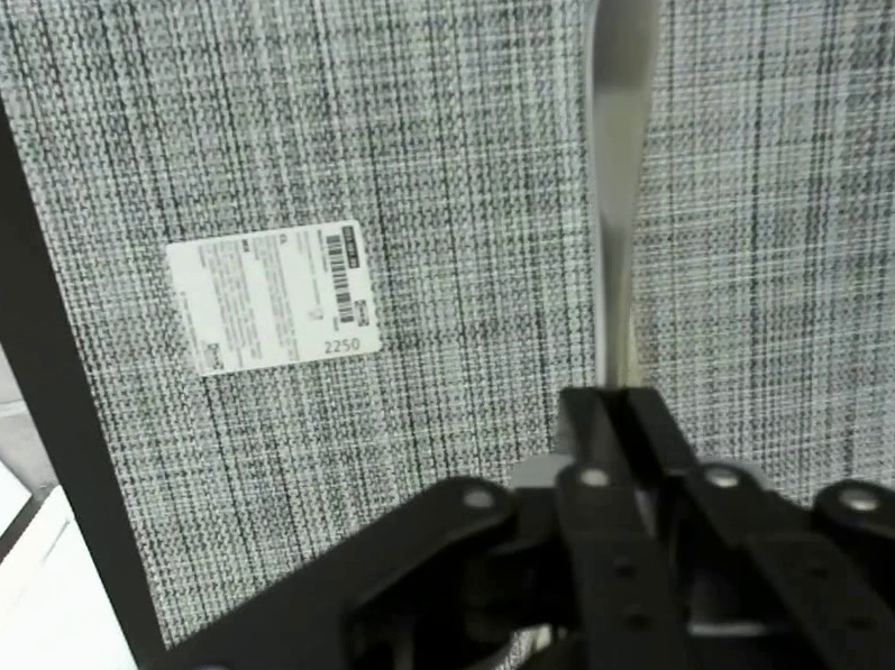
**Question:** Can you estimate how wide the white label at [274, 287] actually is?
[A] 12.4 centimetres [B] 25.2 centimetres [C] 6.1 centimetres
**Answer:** C

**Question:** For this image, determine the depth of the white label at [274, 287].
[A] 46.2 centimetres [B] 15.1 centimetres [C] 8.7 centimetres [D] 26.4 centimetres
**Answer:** D

